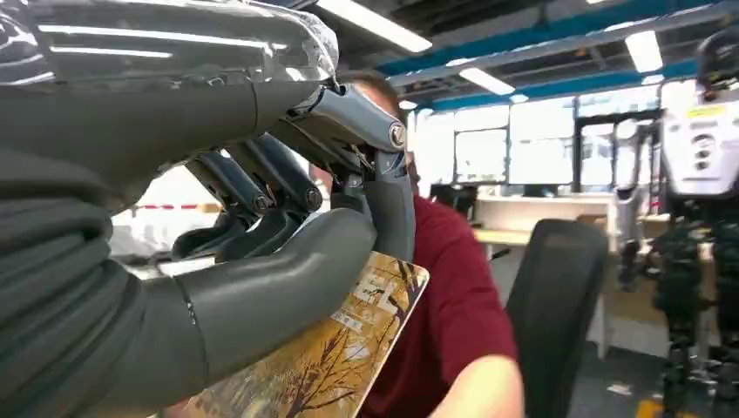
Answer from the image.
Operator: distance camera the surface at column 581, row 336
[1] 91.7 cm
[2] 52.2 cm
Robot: [2] 52.2 cm
